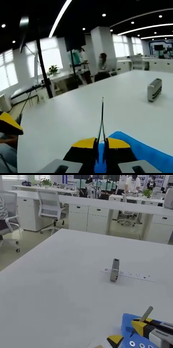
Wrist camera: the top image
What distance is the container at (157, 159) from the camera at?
Approximately 81 mm.

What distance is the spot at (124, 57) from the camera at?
Approximately 5146 mm.

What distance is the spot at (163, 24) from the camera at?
Approximately 2618 mm.

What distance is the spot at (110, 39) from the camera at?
Approximately 3970 mm.

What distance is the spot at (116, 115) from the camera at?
Approximately 296 mm.

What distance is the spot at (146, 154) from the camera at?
Approximately 100 mm.

